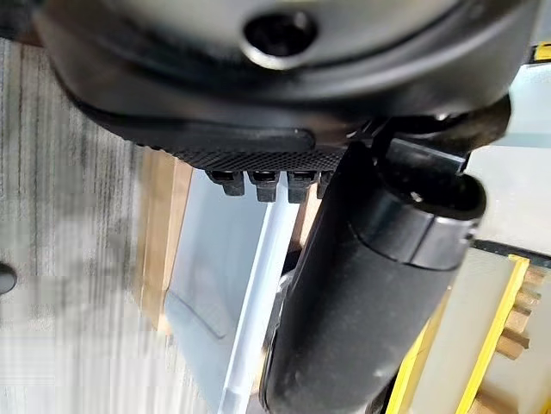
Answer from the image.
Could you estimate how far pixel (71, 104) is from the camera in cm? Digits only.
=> 46.6
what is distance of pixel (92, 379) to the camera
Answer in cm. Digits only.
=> 62.2
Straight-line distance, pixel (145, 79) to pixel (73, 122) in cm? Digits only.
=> 57.9
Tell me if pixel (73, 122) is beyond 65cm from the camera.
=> No.
